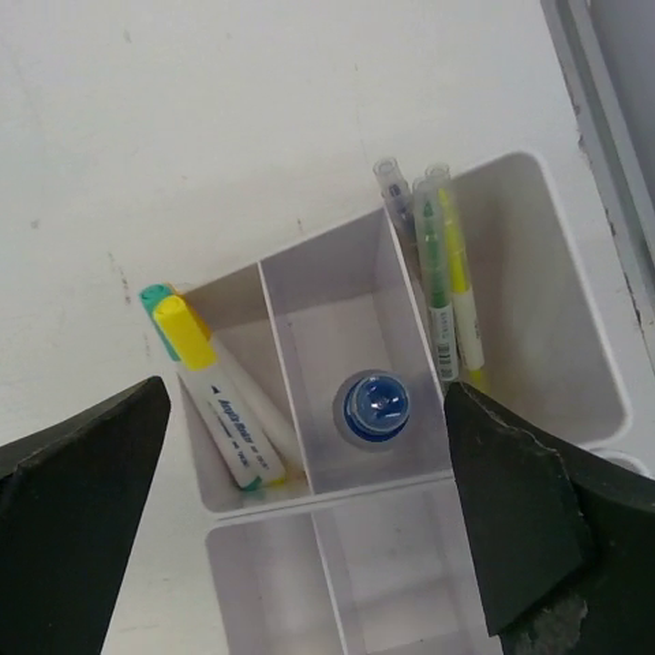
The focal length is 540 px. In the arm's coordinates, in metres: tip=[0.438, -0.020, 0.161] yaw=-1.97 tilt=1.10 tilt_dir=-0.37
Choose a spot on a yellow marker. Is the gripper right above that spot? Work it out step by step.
Yellow marker: pixel (243, 444)
Spot straight below the gripper: (327, 418)
Error right in the picture ≈ -0.037 m
Error up in the picture ≈ -0.012 m
Picture right, in the arm's axes = (cos(yaw), sin(yaw)) = (cos(-1.97), sin(-1.97)) = (-0.389, -0.921)
Picture up, in the arm's axes = (-sin(yaw), cos(yaw)) = (0.921, -0.389)
Move = error right × picture right + error up × picture up = -0.037 × (-0.389, -0.921) + (-0.012) × (0.921, -0.389) = (0.003, 0.039) m
Target = tip + move = (0.438, -0.020) + (0.003, 0.039) = (0.441, 0.019) m
Distance to move = √(0.003² + 0.039²) = 0.039 m
Lined up (within 0.02 m)? 0.039 ≥ 0.02, so no
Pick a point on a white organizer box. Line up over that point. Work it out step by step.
White organizer box: pixel (341, 560)
Spot straight below the gripper: (327, 418)
Error right in the picture ≈ 0.007 m
Error up in the picture ≈ -0.070 m
Picture right, in the arm's axes = (cos(yaw), sin(yaw)) = (cos(-1.97), sin(-1.97)) = (-0.389, -0.921)
Picture up, in the arm's axes = (-sin(yaw), cos(yaw)) = (0.921, -0.389)
Move = error right × picture right + error up × picture up = 0.007 × (-0.389, -0.921) + (-0.070) × (0.921, -0.389) = (-0.067, 0.021) m
Target = tip + move = (0.438, -0.020) + (-0.067, 0.021) = (0.371, 0.001) m
Distance to move = √((-0.067)² + 0.021²) = 0.070 m
Lined up to begin with (within 0.02 m)? 0.070 ≥ 0.02, so no
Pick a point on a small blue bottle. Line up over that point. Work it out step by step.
Small blue bottle: pixel (371, 403)
Spot straight below the gripper: (327, 418)
Error right in the picture ≈ 0.020 m
Error up in the picture ≈ 0.000 m
Picture right, in the arm's axes = (cos(yaw), sin(yaw)) = (cos(-1.97), sin(-1.97)) = (-0.389, -0.921)
Picture up, in the arm's axes = (-sin(yaw), cos(yaw)) = (0.921, -0.389)
Move = error right × picture right + error up × picture up = 0.020 × (-0.389, -0.921) + 0.000 × (0.921, -0.389) = (-0.008, -0.018) m
Target = tip + move = (0.438, -0.020) + (-0.008, -0.018) = (0.430, -0.038) m
Distance to move = √((-0.008)² + (-0.018)²) = 0.01970 m
Lined up to begin with (within 0.02 m)? 0.01970 < 0.02, so yes
